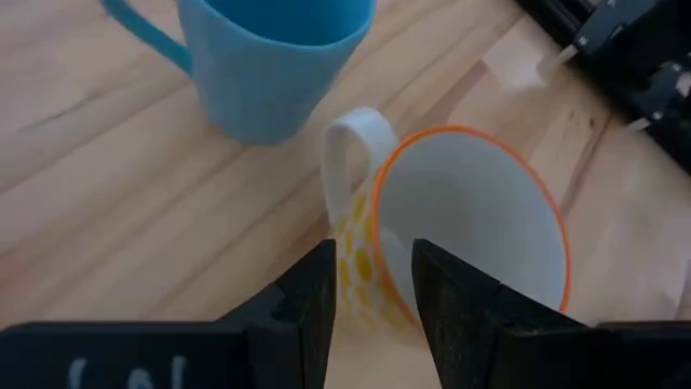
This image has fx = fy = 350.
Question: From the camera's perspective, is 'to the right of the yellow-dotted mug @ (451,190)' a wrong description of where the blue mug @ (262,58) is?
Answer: yes

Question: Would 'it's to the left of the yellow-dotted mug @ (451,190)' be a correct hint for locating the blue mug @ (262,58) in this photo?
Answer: yes

